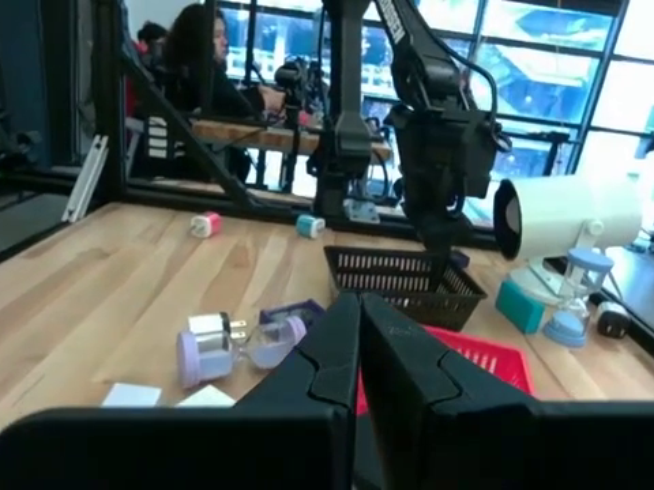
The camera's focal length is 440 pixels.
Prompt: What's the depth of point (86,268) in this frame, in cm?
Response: ~50.3 centimeters.

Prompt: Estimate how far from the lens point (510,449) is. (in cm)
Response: ~3.8 centimeters.

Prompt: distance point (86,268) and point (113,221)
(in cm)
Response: ~16.6 centimeters.

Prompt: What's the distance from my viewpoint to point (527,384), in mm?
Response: ~317 millimeters.

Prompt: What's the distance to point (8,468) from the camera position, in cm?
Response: ~3.6 centimeters.

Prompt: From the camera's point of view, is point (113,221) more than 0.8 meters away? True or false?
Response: False.

